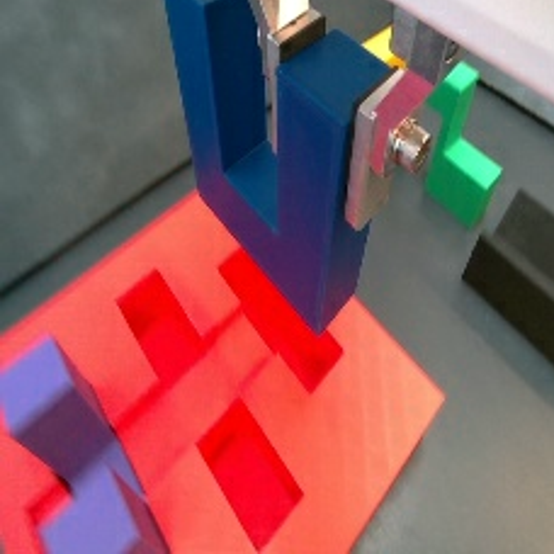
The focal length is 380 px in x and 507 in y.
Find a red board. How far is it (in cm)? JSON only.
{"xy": [263, 431], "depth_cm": 23.7}
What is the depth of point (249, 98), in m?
0.189
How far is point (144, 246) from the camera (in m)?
0.302
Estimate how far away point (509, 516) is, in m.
0.263
